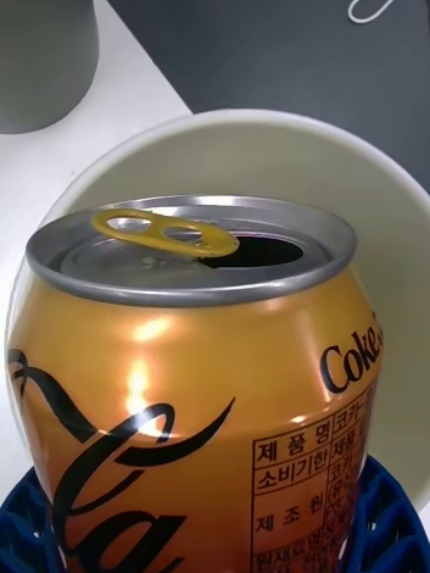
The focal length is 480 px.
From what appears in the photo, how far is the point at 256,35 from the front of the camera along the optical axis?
491 mm

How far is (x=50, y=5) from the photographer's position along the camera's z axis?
11.05 inches

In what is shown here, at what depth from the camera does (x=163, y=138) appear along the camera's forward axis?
0.21 meters

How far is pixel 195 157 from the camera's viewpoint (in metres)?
0.23

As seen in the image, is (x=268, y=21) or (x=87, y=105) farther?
(x=268, y=21)

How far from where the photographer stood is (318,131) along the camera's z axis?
0.21 metres

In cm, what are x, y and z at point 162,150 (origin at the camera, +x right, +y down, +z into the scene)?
(-2.3, -6.1, 21.6)

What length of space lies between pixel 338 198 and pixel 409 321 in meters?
0.07

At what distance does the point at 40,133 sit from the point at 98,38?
0.10 metres

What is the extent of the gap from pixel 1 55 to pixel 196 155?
0.15 metres

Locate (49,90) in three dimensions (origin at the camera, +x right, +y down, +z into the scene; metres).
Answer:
(-0.131, -0.155, 0.378)

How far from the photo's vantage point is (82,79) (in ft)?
1.36

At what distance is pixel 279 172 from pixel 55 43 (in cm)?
19.0

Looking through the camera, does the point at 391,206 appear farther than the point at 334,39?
No

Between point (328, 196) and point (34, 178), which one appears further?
point (34, 178)

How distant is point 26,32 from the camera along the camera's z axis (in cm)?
27.9

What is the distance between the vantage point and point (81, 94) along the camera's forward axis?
44.0cm

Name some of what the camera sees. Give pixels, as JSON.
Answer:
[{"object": "can", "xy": [193, 426]}]
